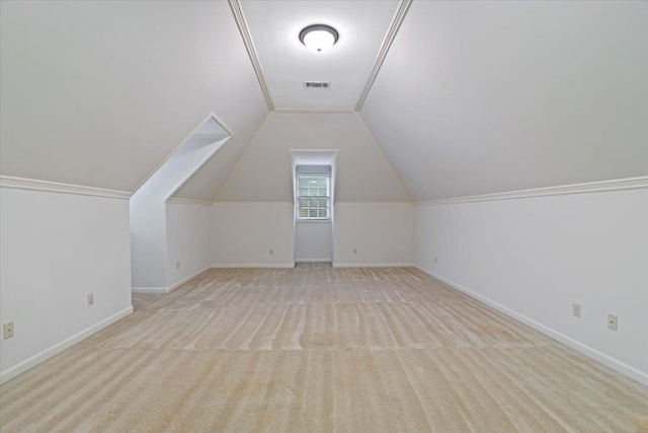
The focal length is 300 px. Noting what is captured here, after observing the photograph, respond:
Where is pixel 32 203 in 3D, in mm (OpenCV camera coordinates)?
(-2172, -98, 2268)

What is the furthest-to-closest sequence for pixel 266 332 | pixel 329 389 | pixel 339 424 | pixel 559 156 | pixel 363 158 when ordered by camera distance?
pixel 363 158 → pixel 266 332 → pixel 559 156 → pixel 329 389 → pixel 339 424

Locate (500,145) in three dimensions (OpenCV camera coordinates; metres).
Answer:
(1.64, -0.66, 2.82)

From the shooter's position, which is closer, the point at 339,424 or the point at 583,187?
the point at 339,424

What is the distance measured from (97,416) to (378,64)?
366 centimetres

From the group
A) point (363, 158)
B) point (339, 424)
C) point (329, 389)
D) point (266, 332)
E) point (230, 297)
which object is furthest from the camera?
point (363, 158)

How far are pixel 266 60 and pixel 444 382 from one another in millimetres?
3324

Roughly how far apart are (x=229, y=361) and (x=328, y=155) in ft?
14.3

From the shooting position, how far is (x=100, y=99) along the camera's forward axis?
6.93 feet

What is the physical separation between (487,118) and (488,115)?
43 millimetres

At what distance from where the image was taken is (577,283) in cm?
249

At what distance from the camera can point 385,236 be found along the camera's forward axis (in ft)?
21.6

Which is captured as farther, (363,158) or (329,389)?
(363,158)

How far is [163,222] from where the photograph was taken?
4.38m

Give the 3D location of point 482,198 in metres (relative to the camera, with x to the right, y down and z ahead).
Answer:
(2.00, -0.23, 3.84)

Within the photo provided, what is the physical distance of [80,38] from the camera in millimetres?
1679

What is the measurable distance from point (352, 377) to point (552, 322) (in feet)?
6.42

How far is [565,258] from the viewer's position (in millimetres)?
2607

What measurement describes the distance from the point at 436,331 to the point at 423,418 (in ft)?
4.34

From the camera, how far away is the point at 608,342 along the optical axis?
222cm

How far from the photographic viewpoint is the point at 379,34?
9.04 ft

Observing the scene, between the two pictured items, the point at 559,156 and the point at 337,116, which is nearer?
the point at 559,156

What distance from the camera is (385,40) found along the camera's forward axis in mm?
2814
